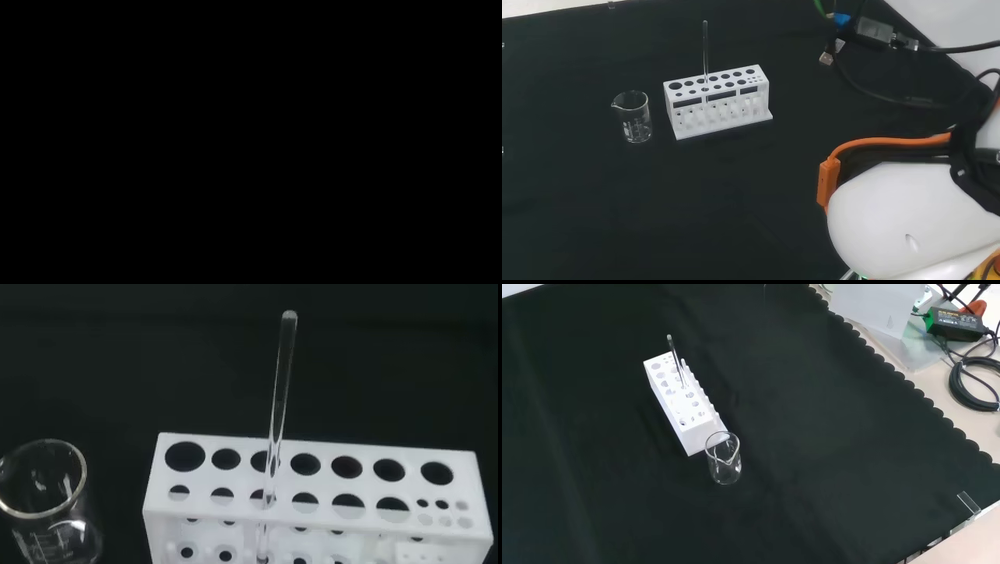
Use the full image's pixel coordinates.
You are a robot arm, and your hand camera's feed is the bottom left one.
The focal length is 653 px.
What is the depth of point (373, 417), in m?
0.609
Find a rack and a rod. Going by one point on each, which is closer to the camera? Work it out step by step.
Rack: pixel (315, 519), depth: about 43.4 cm
Rod: pixel (277, 409), depth: about 38.7 cm
Depths: 38.7 < 43.4
Closer to the camera: rod
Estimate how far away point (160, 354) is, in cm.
69.3
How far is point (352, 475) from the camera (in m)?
0.478
